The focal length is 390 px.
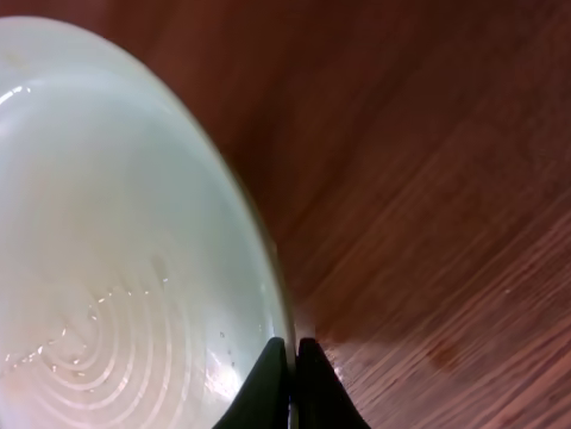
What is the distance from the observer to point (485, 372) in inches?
5.99

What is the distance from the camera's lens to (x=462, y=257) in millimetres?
155

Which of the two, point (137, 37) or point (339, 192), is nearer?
point (339, 192)

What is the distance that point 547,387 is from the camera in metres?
0.141

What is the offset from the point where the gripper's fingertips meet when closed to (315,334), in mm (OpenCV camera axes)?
(13, 24, 95)

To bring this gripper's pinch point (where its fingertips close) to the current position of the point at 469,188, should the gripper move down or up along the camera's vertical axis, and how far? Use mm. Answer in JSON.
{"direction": "up", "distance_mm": 45}

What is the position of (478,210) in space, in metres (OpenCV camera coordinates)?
(0.077, -0.002, 0.151)

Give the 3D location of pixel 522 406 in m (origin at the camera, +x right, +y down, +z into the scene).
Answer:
(0.091, 0.074, 0.146)

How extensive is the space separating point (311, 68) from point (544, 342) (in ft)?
0.495

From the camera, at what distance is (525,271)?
14.4 centimetres

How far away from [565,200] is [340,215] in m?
0.088

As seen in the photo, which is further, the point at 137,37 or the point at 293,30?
the point at 137,37

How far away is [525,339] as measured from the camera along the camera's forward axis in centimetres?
14.4

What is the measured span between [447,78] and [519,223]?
2.51 inches

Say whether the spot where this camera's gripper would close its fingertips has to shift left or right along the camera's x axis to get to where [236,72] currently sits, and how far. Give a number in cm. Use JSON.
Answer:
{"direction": "left", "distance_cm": 2.8}

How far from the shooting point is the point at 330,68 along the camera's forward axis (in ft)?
0.588

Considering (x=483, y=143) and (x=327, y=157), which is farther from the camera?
(x=327, y=157)

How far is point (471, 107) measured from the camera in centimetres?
15.0

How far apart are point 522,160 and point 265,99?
120 mm

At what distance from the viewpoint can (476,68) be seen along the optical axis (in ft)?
0.489

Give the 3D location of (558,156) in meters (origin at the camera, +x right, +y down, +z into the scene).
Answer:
(0.099, -0.021, 0.137)

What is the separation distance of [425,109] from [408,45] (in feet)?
0.092

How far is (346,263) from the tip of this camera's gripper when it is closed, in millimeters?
90

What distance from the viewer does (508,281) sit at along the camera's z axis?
0.483 ft

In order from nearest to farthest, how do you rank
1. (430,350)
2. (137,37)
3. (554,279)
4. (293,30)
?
(554,279)
(430,350)
(293,30)
(137,37)

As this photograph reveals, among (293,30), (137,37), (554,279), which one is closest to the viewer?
(554,279)

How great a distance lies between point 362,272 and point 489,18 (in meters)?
0.115
